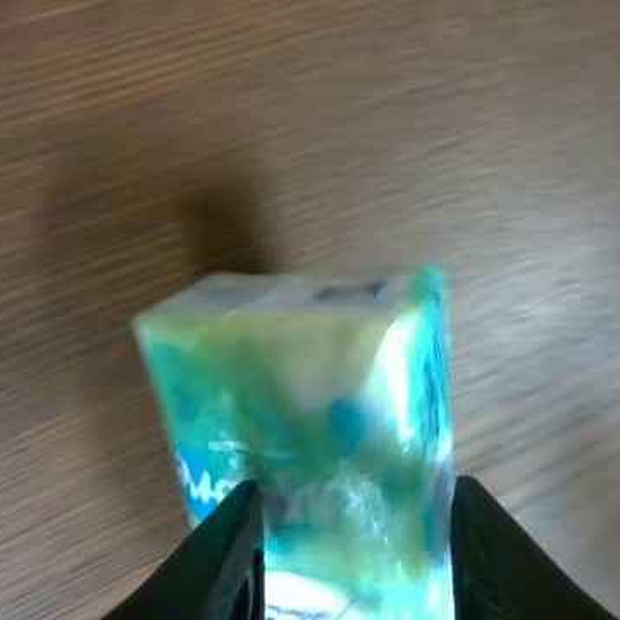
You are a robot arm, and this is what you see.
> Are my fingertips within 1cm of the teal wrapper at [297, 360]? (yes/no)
no
